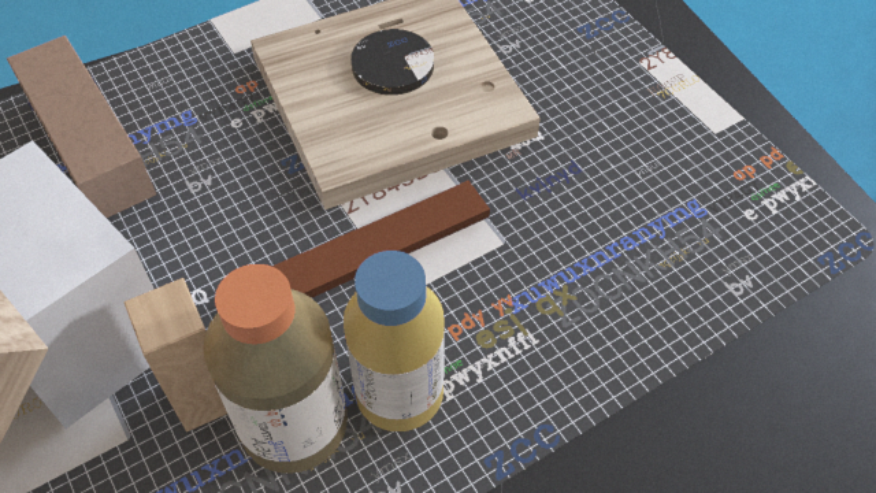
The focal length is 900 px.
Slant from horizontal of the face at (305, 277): 0 degrees
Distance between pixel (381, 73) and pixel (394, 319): 23.4 centimetres
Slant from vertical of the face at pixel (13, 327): 44 degrees
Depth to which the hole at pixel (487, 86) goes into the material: 0.3 centimetres
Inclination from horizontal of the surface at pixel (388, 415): 90 degrees
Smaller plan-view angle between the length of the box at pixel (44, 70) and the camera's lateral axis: 56 degrees
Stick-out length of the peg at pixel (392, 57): 0.7 centimetres
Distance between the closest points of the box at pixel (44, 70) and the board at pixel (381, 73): 8.8 centimetres
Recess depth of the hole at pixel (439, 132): 0.8 centimetres
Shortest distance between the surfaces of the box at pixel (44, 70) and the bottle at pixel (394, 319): 17.4 centimetres
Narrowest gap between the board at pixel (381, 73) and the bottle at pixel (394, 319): 10.4 centimetres
